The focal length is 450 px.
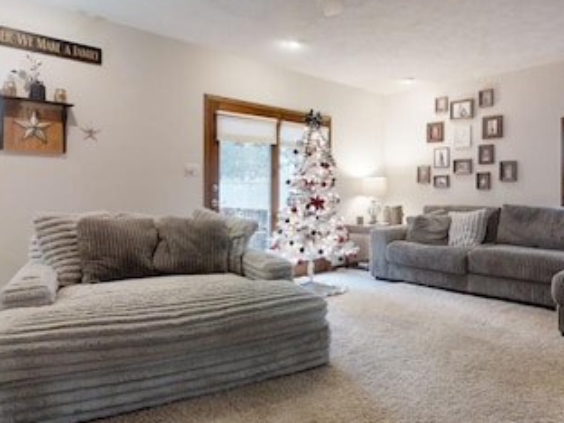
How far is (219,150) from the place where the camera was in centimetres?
481

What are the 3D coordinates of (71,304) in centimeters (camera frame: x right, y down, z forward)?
(-103, 46, 243)

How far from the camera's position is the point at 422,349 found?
9.78ft

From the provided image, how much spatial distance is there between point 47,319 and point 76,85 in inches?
92.5

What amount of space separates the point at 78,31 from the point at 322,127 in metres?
2.81

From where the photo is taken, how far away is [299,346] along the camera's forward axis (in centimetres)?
269

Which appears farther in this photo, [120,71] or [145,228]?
[120,71]

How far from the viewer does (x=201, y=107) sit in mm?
4617

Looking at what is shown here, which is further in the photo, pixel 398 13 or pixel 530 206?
pixel 530 206

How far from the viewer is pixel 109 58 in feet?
13.3

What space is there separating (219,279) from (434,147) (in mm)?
4040

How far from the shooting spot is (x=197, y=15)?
12.3ft

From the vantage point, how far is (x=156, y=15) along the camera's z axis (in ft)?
12.4

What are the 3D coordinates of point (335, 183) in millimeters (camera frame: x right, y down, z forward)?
(702, -365, 5672)

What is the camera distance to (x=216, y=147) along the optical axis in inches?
187

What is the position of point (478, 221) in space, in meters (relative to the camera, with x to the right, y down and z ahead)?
(2.18, 0.10, 4.81)

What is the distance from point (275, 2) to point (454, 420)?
299 cm

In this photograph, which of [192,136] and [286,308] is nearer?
[286,308]

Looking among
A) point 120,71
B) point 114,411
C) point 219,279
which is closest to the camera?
point 114,411

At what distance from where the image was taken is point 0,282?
369 cm

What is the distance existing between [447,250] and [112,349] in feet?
11.4

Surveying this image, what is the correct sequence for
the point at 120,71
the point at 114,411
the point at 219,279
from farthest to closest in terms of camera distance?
the point at 120,71 → the point at 219,279 → the point at 114,411

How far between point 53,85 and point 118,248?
1.64 metres
